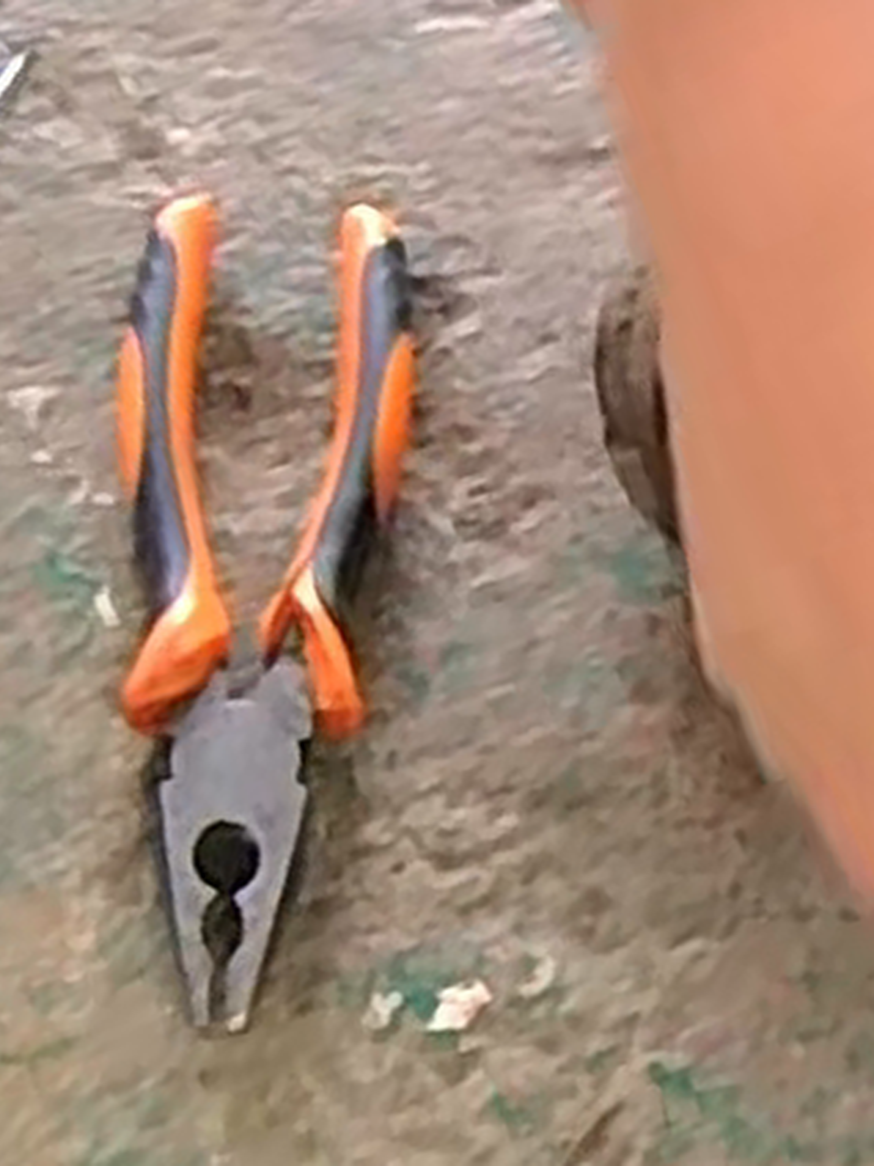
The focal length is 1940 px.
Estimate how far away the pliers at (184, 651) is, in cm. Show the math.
Opposite edges: (210, 199), (210, 1032)
Actual span across the view ≈ 18.3 cm
Apparent span = 1032 - 199 = 833 px
Distance = focal length × actual span / apparent span = 1940 × 18.3 / 833 = 42.6 cm
